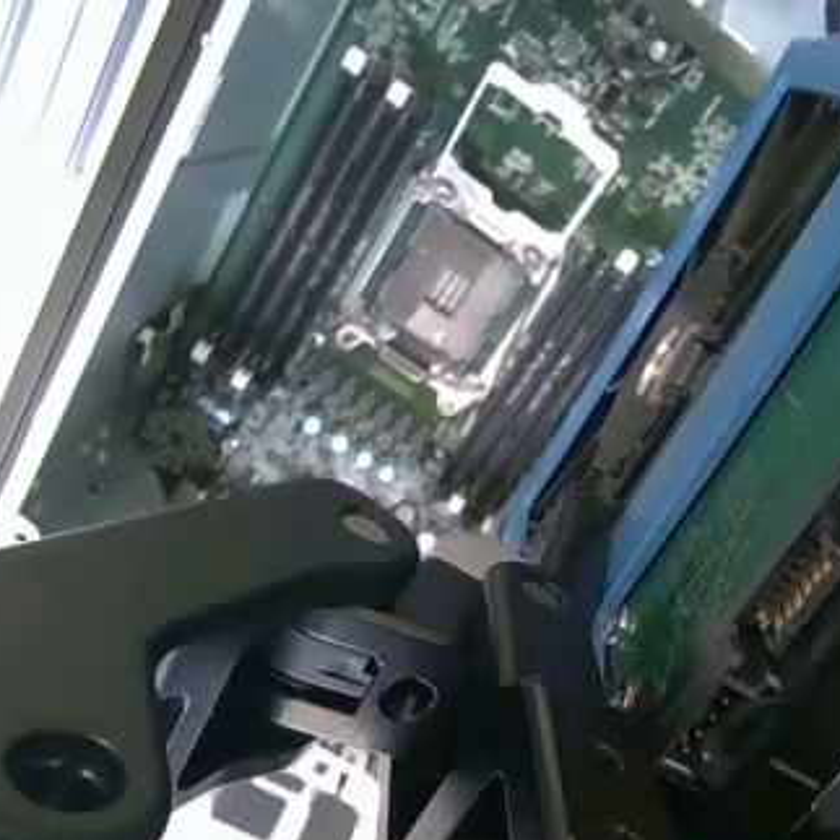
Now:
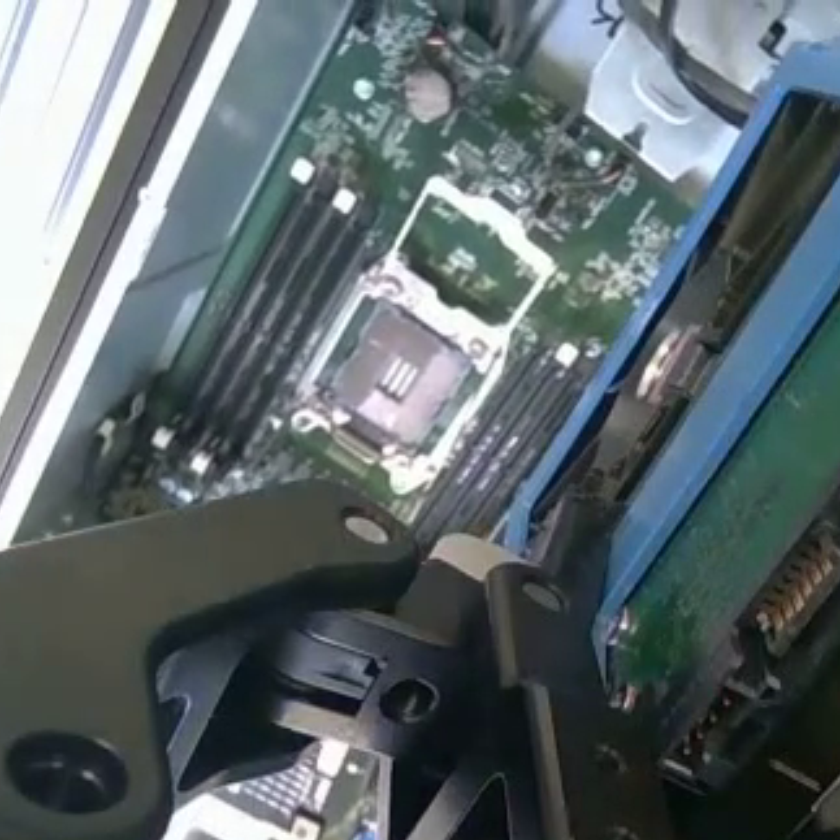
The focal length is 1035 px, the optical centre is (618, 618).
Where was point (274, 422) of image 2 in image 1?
[317, 339]
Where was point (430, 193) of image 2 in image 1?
[489, 83]
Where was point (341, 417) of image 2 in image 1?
[388, 333]
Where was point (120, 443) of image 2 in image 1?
[158, 358]
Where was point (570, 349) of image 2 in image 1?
[631, 256]
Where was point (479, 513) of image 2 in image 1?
[529, 436]
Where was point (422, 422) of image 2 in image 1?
[472, 338]
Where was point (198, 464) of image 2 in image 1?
[238, 381]
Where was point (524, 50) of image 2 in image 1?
out of view
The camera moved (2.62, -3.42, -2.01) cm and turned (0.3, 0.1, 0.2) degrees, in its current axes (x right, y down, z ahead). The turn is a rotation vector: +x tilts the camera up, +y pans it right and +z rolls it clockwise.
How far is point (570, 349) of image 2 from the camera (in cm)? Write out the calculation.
Match in image 1: (631, 256)
Lens distortion: small
Corrected for the turn = (631, 256) rotated by (-0.3, -0.1, -0.2) degrees = (628, 262)
Disparity in y = 262 - 349 = -87 px
Pixels from centre = 262 - 618 = -356 px
Depth = (focal length * move down - pixels from centre * move ahead) / disparity = (1035 * (-3.42) - (-356) * (-2.01)) / (-87) = (-3539.7 - 715.56) / (-87) = -4255.26 / (-87) = 48.9 cm
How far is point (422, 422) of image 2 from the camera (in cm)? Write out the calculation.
Match in image 1: (472, 338)
Lens distortion: small
Corrected for the turn = (472, 338) rotated by (-0.3, -0.1, -0.2) degrees = (469, 344)
Disparity in y = 344 - 422 = -78 px
Pixels from centre = 344 - 618 = -274 px
Depth = (focal length * move down - pixels from centre * move ahead) / disparity = (1035 * (-3.42) - (-274) * (-2.01)) / (-78) = (-3539.7 - 550.74) / (-78) = -4090.44 / (-78) = 52.4 cm
